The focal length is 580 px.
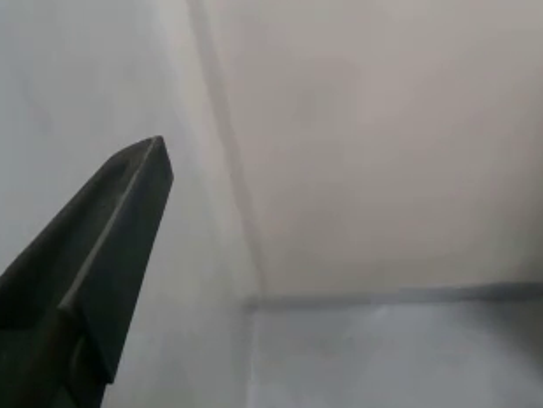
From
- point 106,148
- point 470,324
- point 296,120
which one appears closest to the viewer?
point 106,148

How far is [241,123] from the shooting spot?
0.581 metres

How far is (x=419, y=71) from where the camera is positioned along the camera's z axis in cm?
51.7

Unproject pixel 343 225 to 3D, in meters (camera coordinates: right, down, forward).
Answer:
(0.087, 0.026, 0.676)

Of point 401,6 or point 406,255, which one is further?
point 406,255

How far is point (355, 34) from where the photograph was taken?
49.8 centimetres

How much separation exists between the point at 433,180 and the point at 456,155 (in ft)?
0.133

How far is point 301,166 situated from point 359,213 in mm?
97

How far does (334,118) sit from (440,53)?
0.397 feet

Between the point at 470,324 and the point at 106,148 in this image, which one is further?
the point at 470,324

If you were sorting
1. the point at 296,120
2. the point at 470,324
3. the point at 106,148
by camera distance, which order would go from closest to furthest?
the point at 106,148, the point at 296,120, the point at 470,324

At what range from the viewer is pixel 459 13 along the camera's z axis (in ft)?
1.556

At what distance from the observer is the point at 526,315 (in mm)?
777

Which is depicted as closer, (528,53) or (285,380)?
(528,53)

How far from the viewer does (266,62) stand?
0.528m

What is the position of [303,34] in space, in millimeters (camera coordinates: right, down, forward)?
(29, -150, 503)

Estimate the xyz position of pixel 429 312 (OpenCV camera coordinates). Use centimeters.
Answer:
(22.7, 15.4, 80.6)

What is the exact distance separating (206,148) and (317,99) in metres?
0.130

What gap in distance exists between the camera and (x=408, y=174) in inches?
24.01

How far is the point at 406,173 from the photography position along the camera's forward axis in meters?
0.608

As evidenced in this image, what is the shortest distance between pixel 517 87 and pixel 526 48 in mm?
41

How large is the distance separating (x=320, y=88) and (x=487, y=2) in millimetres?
169

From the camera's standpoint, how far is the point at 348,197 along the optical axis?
2.104 ft
